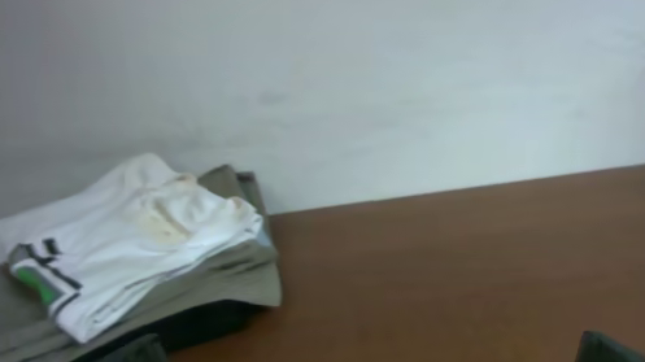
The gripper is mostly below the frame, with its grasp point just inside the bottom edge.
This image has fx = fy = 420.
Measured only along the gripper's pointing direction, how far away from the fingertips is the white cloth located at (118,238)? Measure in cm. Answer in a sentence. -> The gripper's remaining advance to be level with the white cloth located at (118,238) is 30.6 cm.
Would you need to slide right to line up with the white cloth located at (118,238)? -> nope
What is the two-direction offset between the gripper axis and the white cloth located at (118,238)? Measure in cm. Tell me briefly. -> Shift 26.7 cm left and 14.8 cm down.
